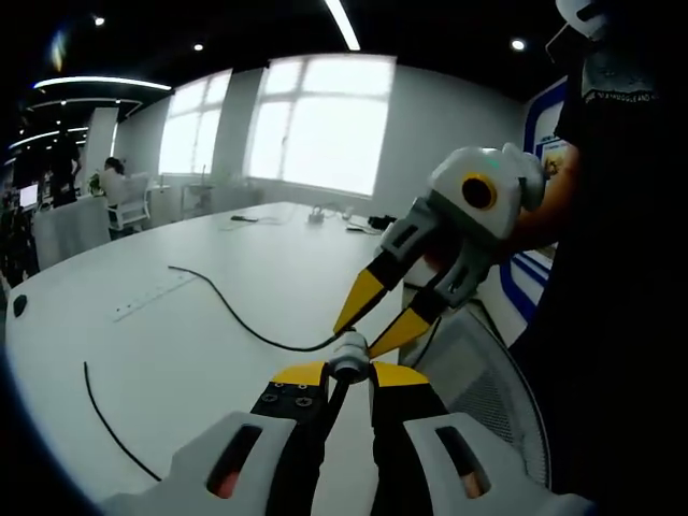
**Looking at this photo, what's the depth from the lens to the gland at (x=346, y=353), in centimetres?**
approximately 11.1 centimetres

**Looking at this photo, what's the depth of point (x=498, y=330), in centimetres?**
approximately 190.3 centimetres

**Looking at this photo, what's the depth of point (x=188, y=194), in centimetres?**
approximately 272.5 centimetres

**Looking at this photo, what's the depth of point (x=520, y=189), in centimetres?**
approximately 11.9 centimetres

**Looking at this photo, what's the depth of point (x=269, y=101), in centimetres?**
approximately 246.4 centimetres

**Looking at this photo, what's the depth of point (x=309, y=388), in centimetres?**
approximately 8.1 centimetres

